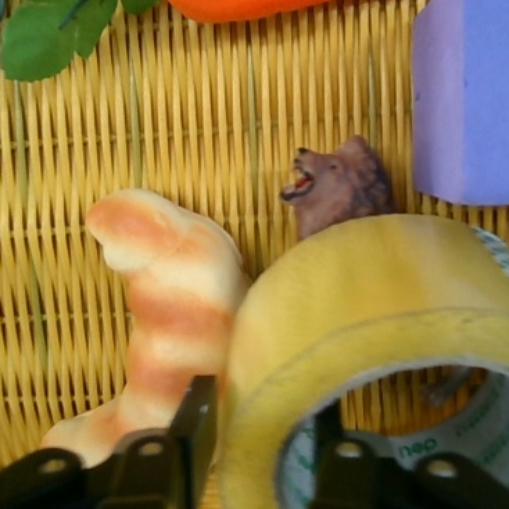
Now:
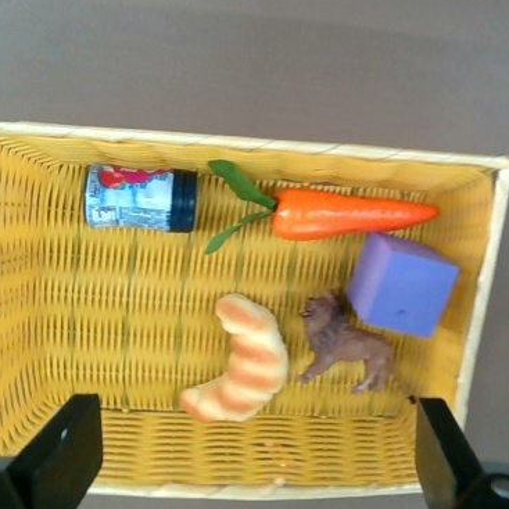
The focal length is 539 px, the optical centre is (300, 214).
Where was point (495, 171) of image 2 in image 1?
out of view
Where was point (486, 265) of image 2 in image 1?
out of view
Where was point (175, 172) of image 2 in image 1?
out of view
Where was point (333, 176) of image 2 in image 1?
out of view
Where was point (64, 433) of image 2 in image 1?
on the gripper
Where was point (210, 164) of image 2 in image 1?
out of view
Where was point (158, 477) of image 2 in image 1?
out of view
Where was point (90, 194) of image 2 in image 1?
out of view
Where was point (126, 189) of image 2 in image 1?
out of view
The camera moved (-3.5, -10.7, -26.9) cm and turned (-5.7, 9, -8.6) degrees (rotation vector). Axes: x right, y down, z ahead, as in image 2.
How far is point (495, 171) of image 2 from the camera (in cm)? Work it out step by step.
Same point in image 1: out of view, so can't triangulate
Estimated depth ≈ 40.9 cm
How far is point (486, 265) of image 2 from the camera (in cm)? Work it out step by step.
Same point in image 1: out of view, so can't triangulate
Estimated depth ≈ 41.9 cm
